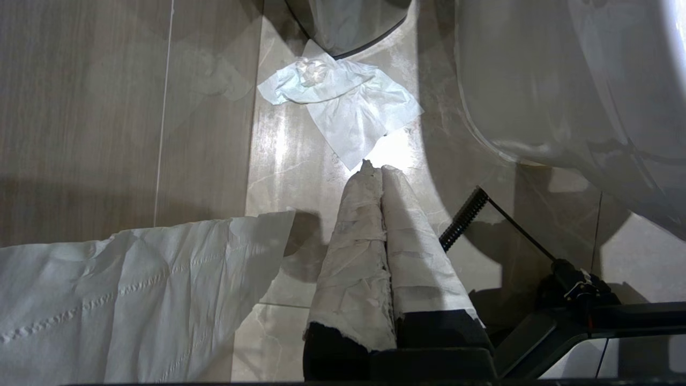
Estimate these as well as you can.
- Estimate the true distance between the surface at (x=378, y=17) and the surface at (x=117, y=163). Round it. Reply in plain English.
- ~42 centimetres
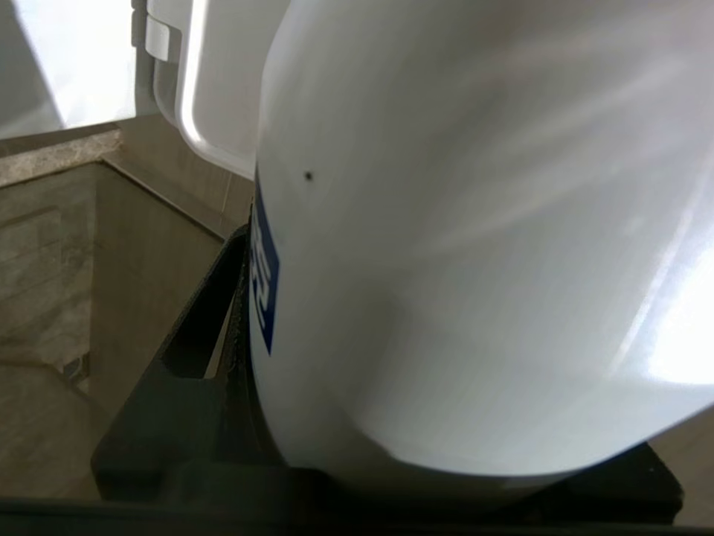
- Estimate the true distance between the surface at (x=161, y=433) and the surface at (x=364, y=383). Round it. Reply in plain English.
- ~3 centimetres
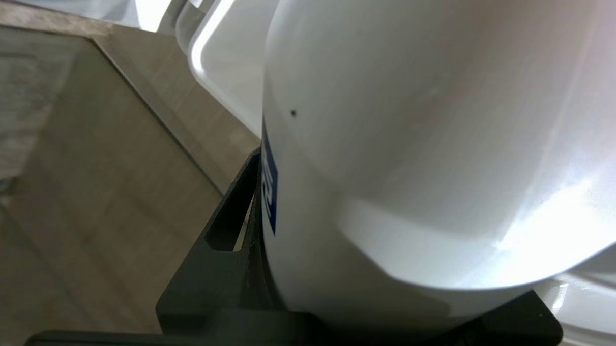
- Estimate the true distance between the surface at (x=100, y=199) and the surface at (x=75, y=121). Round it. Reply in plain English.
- ~20 centimetres
